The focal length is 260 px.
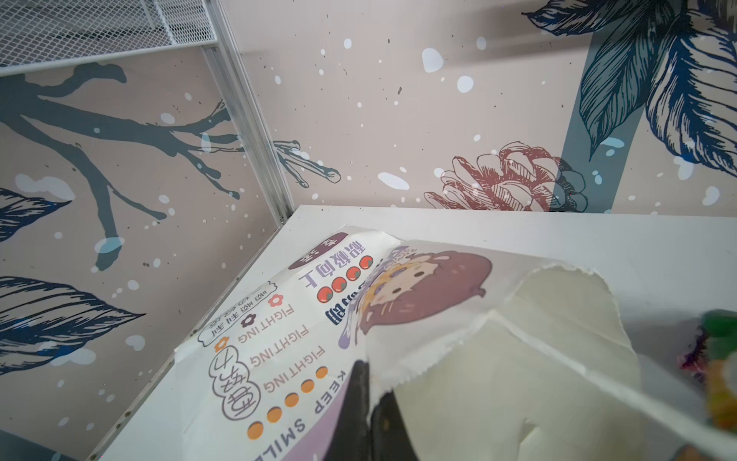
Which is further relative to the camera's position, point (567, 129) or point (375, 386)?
point (567, 129)

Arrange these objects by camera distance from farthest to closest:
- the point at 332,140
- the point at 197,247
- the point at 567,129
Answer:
1. the point at 332,140
2. the point at 197,247
3. the point at 567,129

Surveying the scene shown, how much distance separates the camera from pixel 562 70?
1.177 ft

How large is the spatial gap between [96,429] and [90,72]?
411 millimetres

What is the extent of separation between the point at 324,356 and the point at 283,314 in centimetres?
5.4

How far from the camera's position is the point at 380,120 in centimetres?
46.6

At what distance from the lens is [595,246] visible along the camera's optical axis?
376mm

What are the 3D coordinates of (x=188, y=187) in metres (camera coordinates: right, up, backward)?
(-0.292, 0.058, -0.424)

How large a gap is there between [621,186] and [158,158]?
71.5 cm

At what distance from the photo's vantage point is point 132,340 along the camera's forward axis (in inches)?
14.13

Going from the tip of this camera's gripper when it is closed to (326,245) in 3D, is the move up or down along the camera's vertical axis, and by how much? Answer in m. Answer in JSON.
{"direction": "up", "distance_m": 0.029}

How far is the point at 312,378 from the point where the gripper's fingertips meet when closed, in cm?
12.3

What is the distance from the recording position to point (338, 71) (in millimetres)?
438

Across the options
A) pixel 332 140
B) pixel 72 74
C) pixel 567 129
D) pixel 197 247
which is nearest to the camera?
pixel 72 74

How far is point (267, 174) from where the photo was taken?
22.14 inches

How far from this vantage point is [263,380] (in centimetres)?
19.8

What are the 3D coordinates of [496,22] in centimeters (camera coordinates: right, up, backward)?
(17.6, 25.7, -34.9)

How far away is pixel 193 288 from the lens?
0.440m

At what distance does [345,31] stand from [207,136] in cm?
28.5

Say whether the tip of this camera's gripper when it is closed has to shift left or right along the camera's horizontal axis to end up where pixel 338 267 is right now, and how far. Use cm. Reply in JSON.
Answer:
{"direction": "left", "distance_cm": 2.9}

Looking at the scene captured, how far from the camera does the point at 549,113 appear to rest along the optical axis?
38.9 cm

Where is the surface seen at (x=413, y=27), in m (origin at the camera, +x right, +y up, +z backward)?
(0.068, 0.270, -0.378)

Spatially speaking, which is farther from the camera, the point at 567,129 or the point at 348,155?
the point at 348,155

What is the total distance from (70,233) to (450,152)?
534 mm

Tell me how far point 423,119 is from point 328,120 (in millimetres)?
179

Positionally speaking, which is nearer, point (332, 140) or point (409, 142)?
point (409, 142)

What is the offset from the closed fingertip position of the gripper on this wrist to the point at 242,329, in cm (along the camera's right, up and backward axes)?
(-10.9, -3.5, -13.2)
